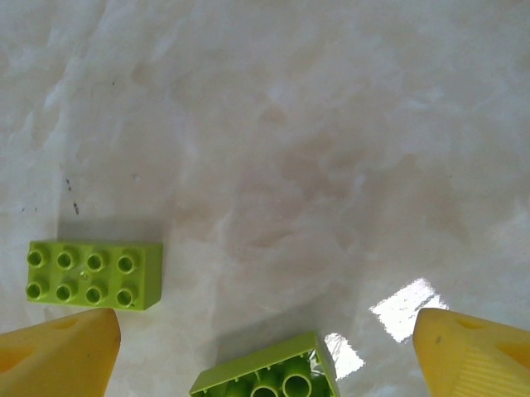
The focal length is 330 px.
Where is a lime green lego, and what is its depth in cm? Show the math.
Pixel: (94, 275)
Endpoints: (28, 273), (161, 277)
Apparent size = √((161 - 28)² + (277 - 273)²) = 133 px
Real size ≈ 6.6 cm
Depth = focal length · real size / apparent size = 330 · 6.6 / 133 = 16.4 cm
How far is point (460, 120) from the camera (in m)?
0.16
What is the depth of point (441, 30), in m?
0.16
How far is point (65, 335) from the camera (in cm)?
7.3
